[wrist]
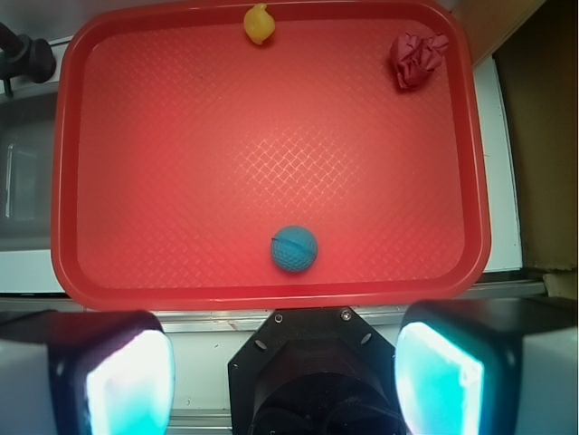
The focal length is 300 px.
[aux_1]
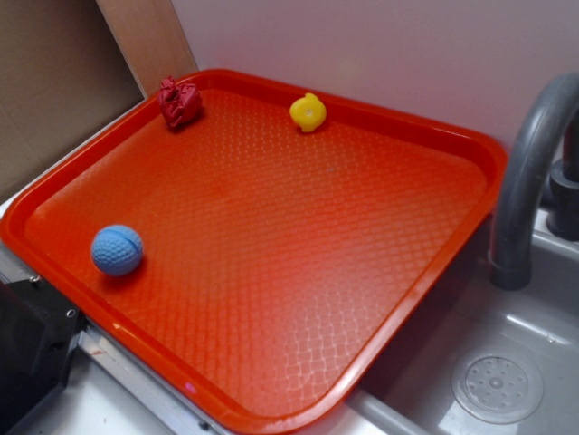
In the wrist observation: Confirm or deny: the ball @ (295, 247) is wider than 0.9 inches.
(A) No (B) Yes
B
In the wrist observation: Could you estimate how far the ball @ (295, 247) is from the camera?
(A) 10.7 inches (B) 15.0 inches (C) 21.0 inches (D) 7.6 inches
A
